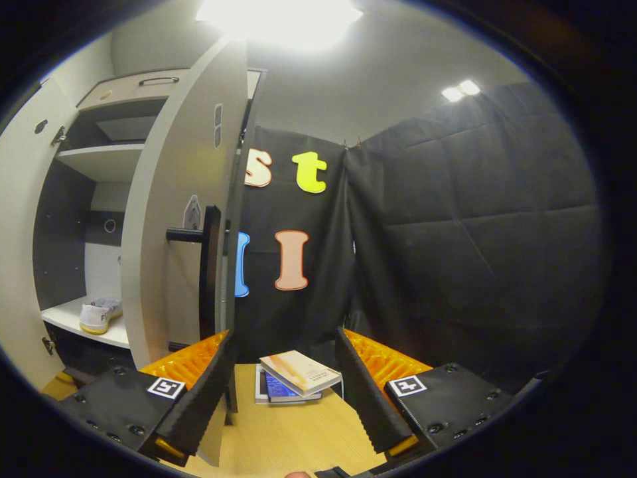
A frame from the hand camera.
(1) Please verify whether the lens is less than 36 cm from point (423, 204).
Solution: No.
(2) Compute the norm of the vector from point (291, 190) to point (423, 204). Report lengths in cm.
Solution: 61.9 cm.
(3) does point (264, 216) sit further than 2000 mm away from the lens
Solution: No.
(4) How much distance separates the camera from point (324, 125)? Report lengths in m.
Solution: 1.163 m.
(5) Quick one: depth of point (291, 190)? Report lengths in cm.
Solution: 101.8 cm.
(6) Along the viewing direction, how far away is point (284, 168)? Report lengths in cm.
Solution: 101.7 cm.
